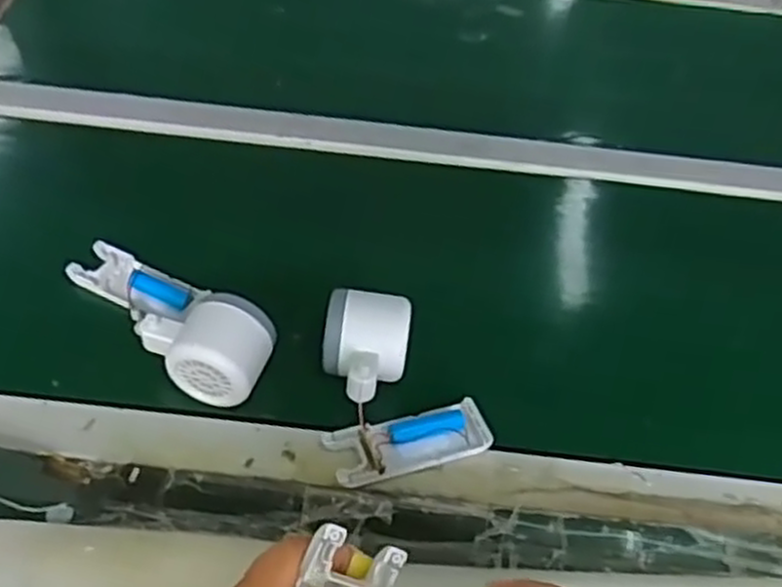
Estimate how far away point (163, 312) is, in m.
0.521
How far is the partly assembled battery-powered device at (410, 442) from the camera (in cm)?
50.7
